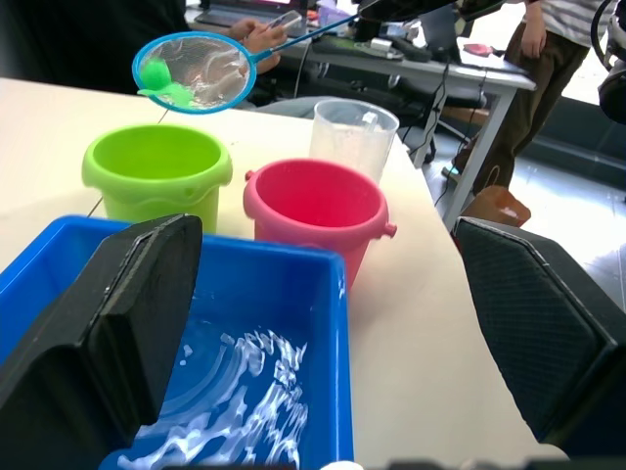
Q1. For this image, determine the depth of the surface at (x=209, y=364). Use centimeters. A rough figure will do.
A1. 23 centimeters

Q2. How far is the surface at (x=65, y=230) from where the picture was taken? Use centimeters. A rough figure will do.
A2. 24 centimeters

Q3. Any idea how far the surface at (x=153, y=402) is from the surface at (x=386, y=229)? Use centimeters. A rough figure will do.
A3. 23 centimeters

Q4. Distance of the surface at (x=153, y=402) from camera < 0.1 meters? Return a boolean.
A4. True

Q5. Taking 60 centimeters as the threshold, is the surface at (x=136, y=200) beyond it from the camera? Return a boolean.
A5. False

